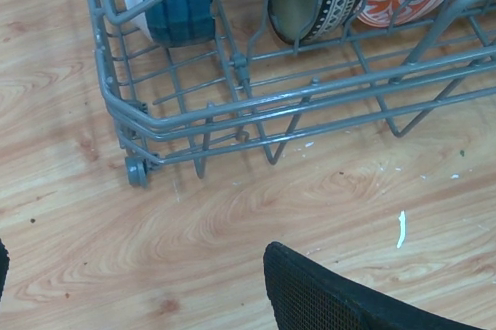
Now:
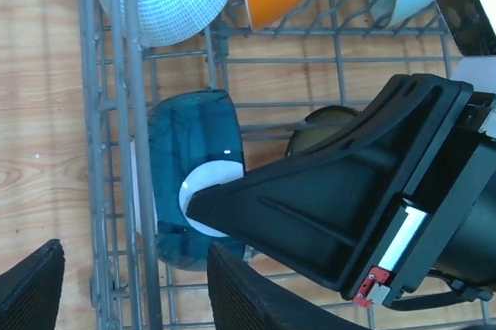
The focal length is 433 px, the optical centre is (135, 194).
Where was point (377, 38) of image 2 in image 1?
out of view
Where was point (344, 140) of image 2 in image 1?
moved
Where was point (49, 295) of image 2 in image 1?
on the gripper
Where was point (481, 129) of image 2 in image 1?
moved
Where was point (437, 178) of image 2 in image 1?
out of view
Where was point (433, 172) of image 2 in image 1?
out of view
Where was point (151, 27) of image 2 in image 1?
out of view
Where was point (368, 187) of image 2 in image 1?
out of view
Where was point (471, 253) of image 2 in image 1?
moved
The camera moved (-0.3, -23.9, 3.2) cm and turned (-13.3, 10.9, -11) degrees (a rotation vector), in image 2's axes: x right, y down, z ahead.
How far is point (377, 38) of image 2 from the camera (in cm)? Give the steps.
Same point in image 1: out of view, so can't triangulate
Depth by eye ≈ 43.2 cm
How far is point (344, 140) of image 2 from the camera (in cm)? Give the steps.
Same point in image 1: it moved, so can't triangulate
Depth by eye ≈ 19.6 cm
